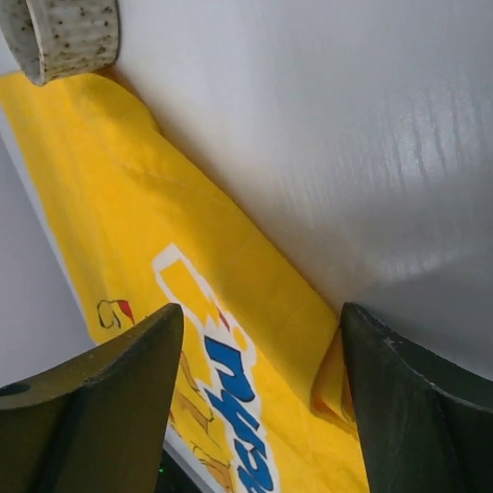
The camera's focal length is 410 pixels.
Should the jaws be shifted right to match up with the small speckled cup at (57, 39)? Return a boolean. false
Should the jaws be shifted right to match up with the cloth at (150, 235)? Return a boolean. false
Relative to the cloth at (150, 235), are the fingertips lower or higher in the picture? lower
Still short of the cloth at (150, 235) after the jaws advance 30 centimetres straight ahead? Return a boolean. false
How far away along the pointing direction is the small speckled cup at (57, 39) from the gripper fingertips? around 0.112 metres
